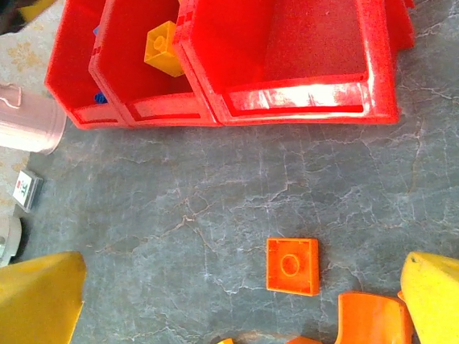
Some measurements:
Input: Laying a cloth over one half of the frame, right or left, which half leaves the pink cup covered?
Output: left
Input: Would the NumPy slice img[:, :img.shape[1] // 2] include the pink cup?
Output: yes
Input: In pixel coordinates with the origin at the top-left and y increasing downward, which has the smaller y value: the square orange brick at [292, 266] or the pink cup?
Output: the pink cup
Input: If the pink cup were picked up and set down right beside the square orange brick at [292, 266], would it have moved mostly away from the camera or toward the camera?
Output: toward the camera
